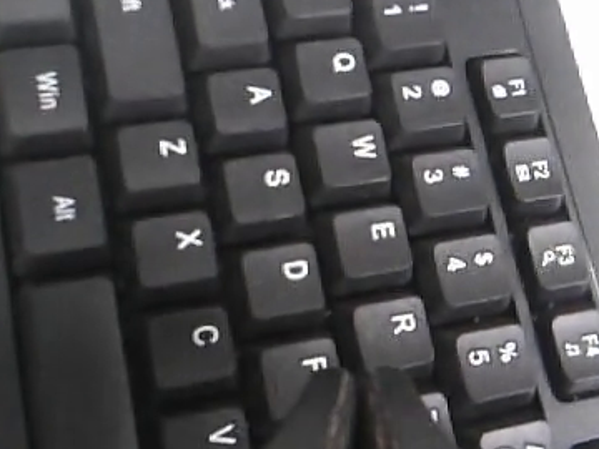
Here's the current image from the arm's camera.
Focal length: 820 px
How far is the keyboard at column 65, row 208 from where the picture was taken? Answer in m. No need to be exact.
0.16 meters
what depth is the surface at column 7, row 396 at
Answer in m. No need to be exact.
0.15 meters
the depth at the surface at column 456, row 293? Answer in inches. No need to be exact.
6 inches
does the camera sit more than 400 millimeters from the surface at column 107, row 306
no
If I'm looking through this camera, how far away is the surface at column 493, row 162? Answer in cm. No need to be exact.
17 centimeters
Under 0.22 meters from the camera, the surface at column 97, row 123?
yes
